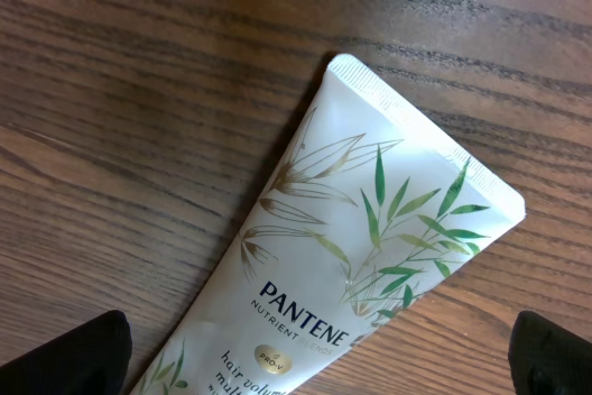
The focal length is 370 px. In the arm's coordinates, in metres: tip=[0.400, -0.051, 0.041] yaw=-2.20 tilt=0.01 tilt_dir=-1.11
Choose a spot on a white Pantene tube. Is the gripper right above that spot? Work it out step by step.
White Pantene tube: at (382, 207)
Where the gripper would land: (309, 295)
Offset right in the picture ≈ 0.022 m
Offset up in the picture ≈ 0.024 m
Picture right, in the arm's axes = (cos(yaw), sin(yaw)) = (cos(-2.20), sin(-2.20)) = (-0.589, -0.808)
Picture up, in the arm's axes = (-sin(yaw), cos(yaw)) = (0.808, -0.589)
Move = offset right * picture right + offset up * picture up = 0.022 * (-0.589, -0.808) + 0.024 * (0.808, -0.589) = (0.006, -0.032) m
Goal = tip + move = (0.400, -0.051) + (0.006, -0.032) = (0.406, -0.083) m
Distance to move = sqrt(0.006^2 + (-0.032)^2) = 0.033 m
Lined up (within 0.02 m)? 0.033 >= 0.02, so no
